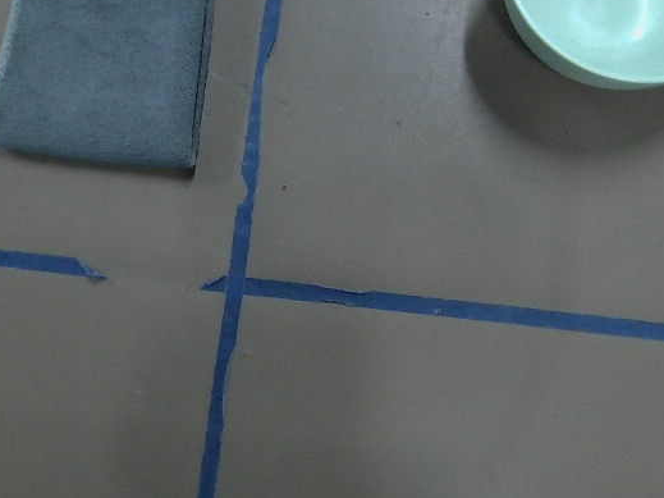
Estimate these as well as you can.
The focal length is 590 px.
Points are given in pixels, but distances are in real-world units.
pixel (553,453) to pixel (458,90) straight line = 20.8 centimetres
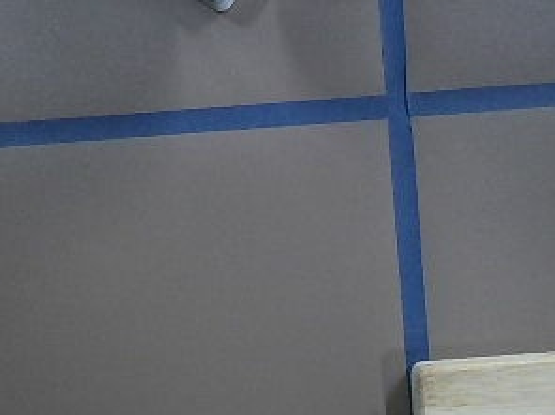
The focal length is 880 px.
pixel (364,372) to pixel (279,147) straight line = 9.9 centimetres
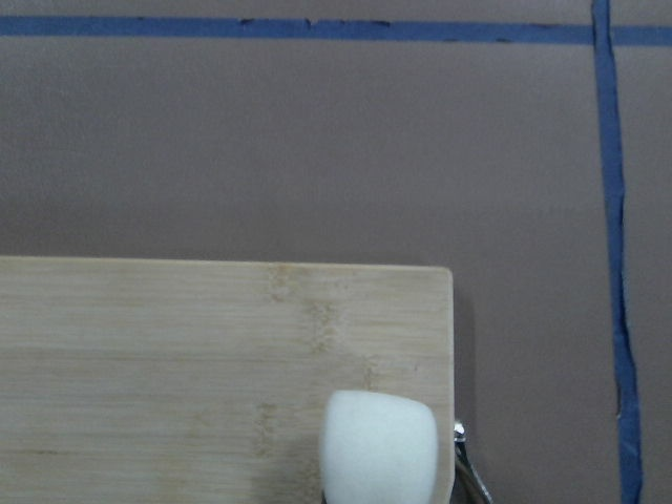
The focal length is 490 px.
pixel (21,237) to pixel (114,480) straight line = 10.8 centimetres
